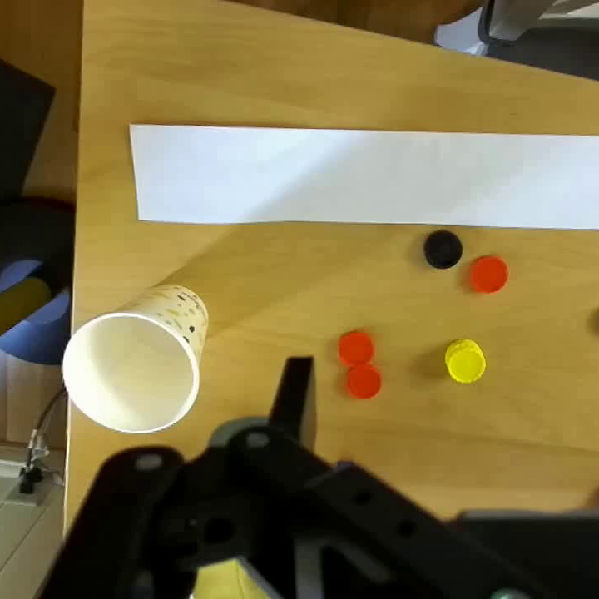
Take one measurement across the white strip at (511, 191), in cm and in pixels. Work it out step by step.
True size ~ 7.3 cm
Opposite edges: (511, 227), (513, 135)
Apparent size = sqrt((513 - 511)**2 + (227 - 135)**2) = 92 px
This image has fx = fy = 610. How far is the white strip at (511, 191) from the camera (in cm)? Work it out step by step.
Distance = focal length * true size / apparent size = 610 * 7.3 / 92 = 48.4 cm
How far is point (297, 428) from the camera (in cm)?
12.5
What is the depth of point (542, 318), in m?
0.528
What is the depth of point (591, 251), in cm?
50.9
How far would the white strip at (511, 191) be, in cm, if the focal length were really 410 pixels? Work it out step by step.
Distance = focal length * true size / apparent size = 410 * 7.3 / 92 = 32.5 cm
